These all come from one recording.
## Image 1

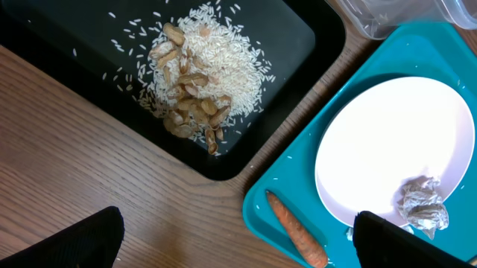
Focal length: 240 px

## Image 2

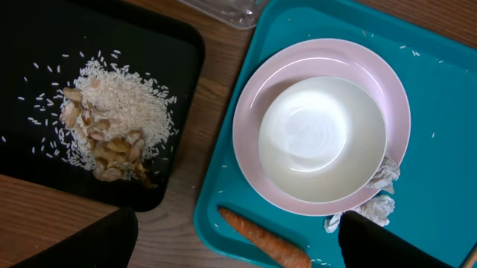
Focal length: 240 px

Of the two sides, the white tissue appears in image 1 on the right.
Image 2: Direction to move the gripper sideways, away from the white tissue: left.
